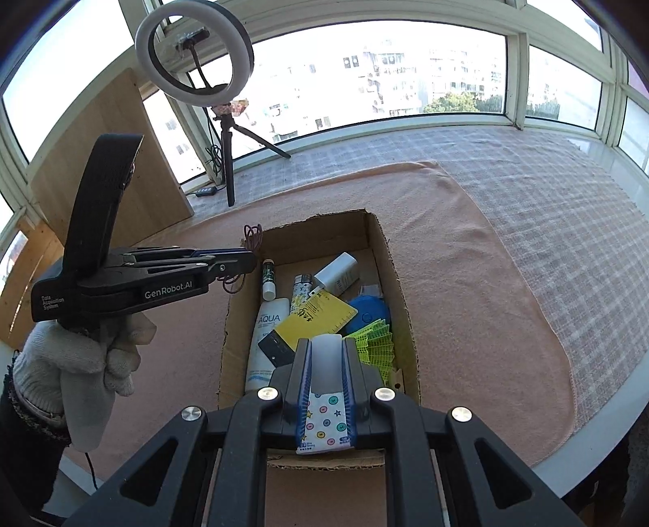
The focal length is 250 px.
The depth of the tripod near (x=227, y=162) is 0.440 m.
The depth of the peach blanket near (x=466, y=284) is 0.269 m.
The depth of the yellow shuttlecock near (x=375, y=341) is 0.207 m.
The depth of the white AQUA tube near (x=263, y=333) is 0.257 m.
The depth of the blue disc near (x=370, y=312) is 0.251 m.
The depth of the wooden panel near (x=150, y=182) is 0.430 m.
